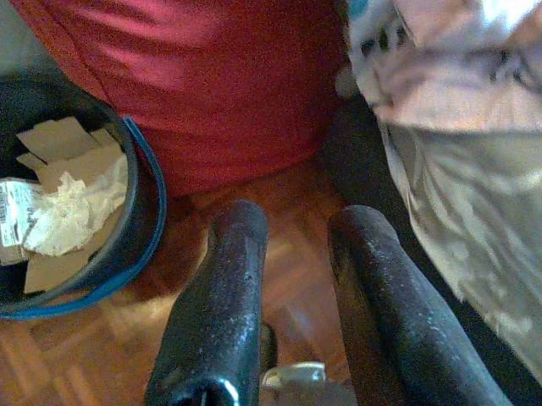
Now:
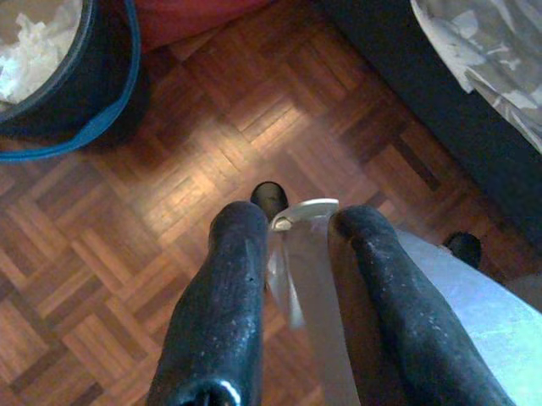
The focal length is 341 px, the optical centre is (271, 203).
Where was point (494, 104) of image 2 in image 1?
[485, 317]
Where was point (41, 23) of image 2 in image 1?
[81, 181]
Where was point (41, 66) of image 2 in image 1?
[71, 223]
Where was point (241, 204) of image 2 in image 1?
on the gripper
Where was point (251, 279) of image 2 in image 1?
on the gripper
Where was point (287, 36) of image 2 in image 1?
[297, 198]
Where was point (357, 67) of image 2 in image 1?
hidden
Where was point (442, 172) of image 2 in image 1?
hidden
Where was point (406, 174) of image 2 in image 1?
hidden
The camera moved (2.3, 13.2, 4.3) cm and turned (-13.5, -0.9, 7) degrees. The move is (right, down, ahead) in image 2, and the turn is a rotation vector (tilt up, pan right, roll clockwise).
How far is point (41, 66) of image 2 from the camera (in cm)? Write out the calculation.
In image 1: (71, 223)
Lens distortion: small
Corrected for the turn = (71, 223) rotated by (13.5, 0.9, -7) degrees = (76, 166)
Shift in y = 166 - 66 = 100 px
Pixels from centre = 166 - 203 = -37 px
Depth = (focal length * move down - pixels from centre * move ahead) / shift = (341 * 13.2 - (-37) * 4.3) / 100 = (4501.2 - (-159.1)) / 100 = 4660.3 / 100 = 46.6 cm
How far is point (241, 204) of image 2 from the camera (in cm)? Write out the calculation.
In image 1: it moves with the camera, so can't triangulate
Depth: about 9.5 cm
